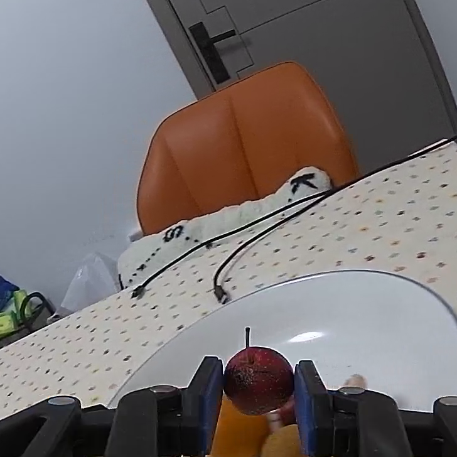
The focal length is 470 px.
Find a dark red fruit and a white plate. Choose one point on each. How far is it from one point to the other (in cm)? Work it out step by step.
Dark red fruit: at (259, 376), depth: about 13.0 cm
White plate: at (374, 325), depth: about 25.5 cm
Difference in the image plane: about 6.4 cm
Depth difference = 25.5 - 13.0 = 12.5 cm
Straight-line distance = sqrt(difference in the image plane^2 + depth difference^2) = sqrt(6.4^2 + 12.5^2) = 14.0 cm
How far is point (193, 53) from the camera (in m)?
1.569
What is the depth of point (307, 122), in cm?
79.0
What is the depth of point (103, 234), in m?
1.846
